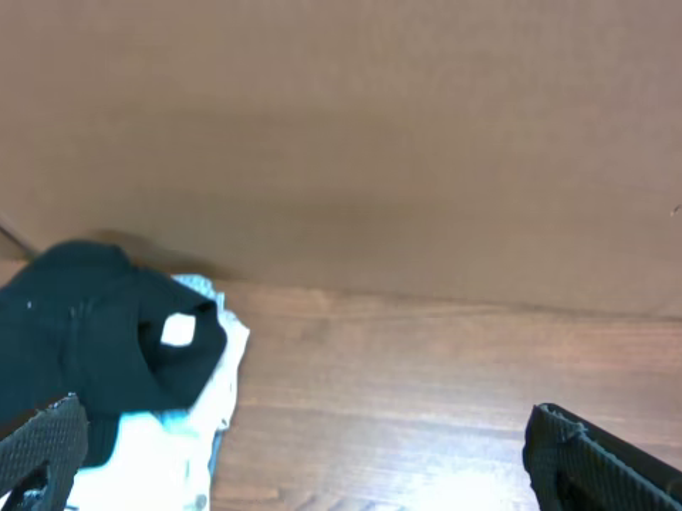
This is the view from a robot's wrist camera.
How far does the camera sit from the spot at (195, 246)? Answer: 0.557 m
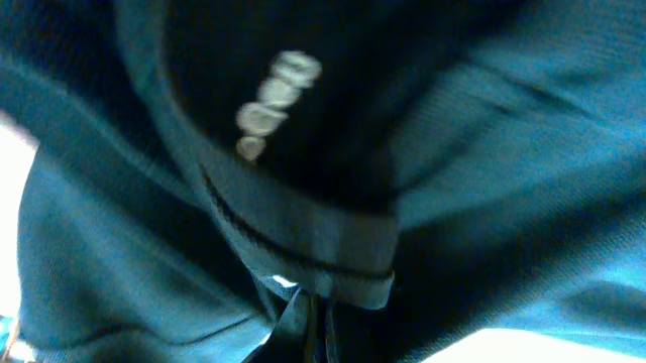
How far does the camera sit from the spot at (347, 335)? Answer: 0.063 m
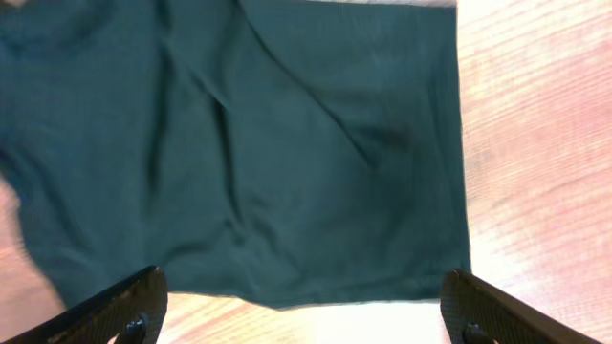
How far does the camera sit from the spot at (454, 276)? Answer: 0.088 m
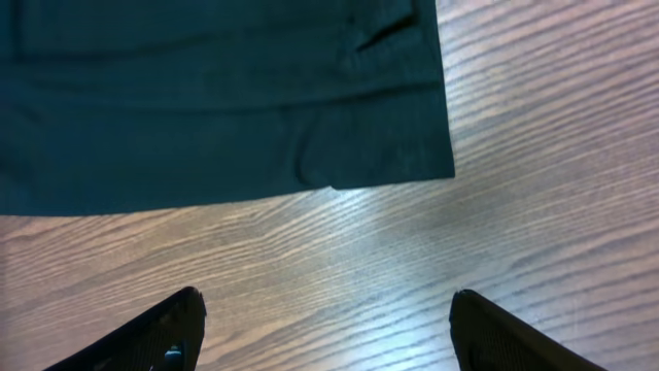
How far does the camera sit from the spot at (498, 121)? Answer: 0.212 m
